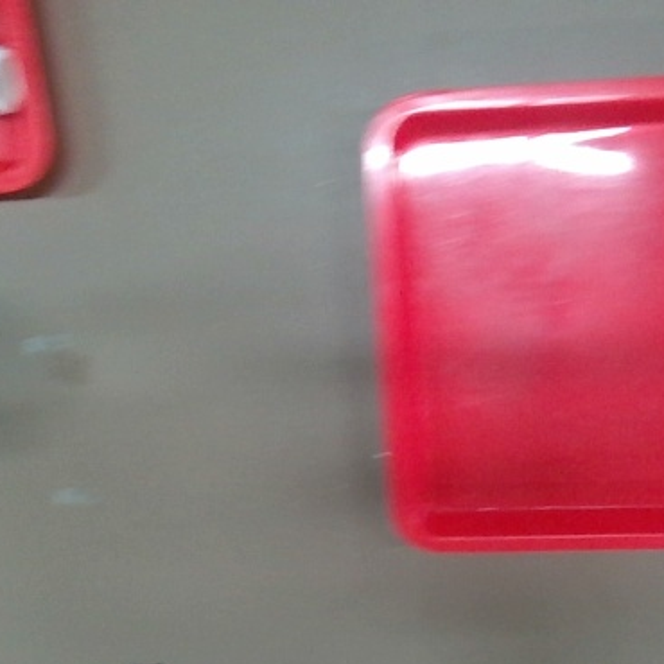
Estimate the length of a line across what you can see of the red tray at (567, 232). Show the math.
Real size: about 32.8 cm
Edge pixels: (564, 85), (592, 547)
Size in the image = sqrt((592 - 564)^2 + (547 - 85)^2) = 463 px
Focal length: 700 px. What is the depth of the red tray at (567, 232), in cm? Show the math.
Depth = focal length * real size / size in the image = 700 * 32.8 / 463 = 49.6 cm
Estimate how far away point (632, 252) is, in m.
0.502
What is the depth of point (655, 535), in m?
0.529
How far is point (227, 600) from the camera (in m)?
0.609
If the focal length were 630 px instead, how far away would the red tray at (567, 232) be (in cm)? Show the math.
Depth = focal length * real size / size in the image = 630 * 32.8 / 463 = 44.6 cm
